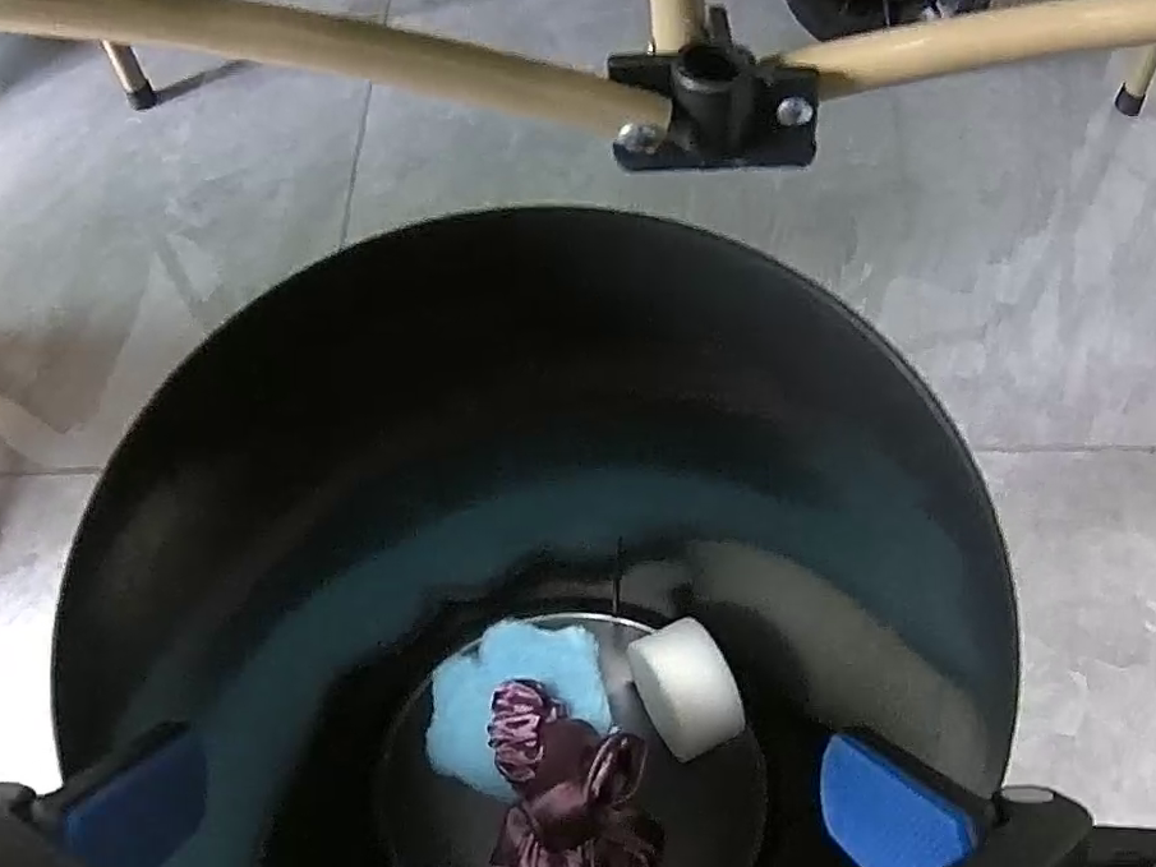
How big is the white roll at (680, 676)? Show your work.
Real size ≈ 5.9 cm
Opposite edges: (657, 629), (716, 747)
Size in the image = √((716 - 657)² + (747 - 629)²) = 132 px
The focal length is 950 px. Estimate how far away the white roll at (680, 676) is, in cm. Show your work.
Distance = focal length × real size / size in the image = 950 × 5.9 / 132 = 42.5 cm
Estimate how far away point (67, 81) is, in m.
0.739
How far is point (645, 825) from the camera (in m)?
0.408
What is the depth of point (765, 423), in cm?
27.3
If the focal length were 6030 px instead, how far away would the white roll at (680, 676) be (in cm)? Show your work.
Distance = focal length × real size / size in the image = 6030 × 5.9 / 132 = 269.5 cm
